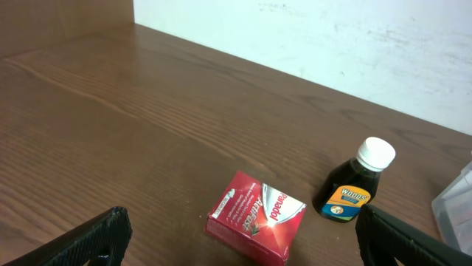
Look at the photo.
Query: Does the white cap near <376, 154> fit in 2 centimeters of space side to side?
a) Yes b) No
Result: b
Query: For my lab report, what is the width of the bottle near <348, 191>?
a) 4.7 centimeters b) 2.9 centimeters
Result: a
